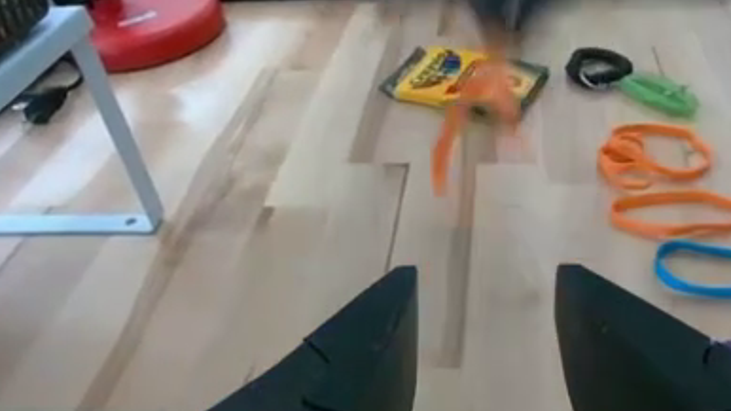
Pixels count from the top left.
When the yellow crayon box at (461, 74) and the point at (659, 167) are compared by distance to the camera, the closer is the point at (659, 167).
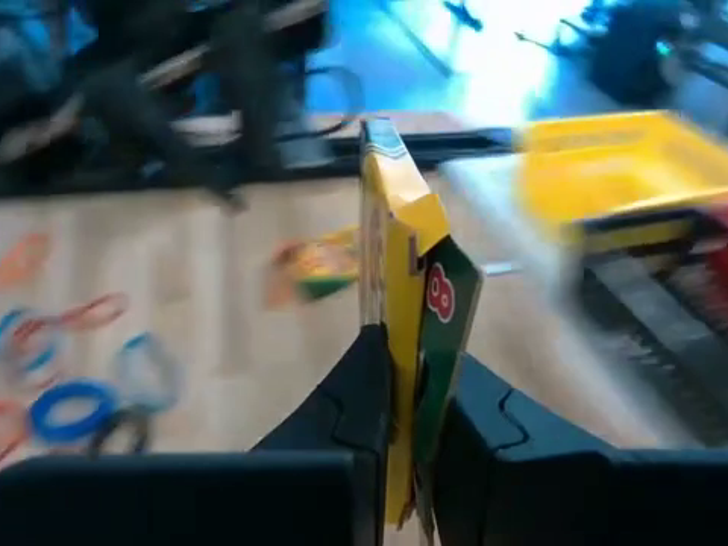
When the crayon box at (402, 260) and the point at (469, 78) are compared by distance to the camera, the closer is the crayon box at (402, 260).
